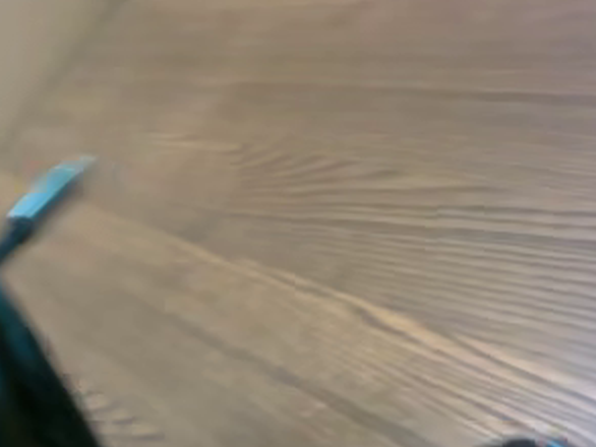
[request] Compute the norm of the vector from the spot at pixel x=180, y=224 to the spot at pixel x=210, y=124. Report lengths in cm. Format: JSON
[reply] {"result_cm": 13.8}
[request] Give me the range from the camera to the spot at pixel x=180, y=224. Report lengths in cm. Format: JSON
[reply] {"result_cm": 65.8}
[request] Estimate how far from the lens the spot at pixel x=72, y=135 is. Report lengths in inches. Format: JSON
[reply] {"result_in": 34.3}
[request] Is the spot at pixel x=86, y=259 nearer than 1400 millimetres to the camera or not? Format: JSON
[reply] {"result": true}
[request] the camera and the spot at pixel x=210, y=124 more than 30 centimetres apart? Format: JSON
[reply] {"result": true}
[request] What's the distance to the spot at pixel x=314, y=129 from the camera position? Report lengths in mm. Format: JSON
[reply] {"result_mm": 654}
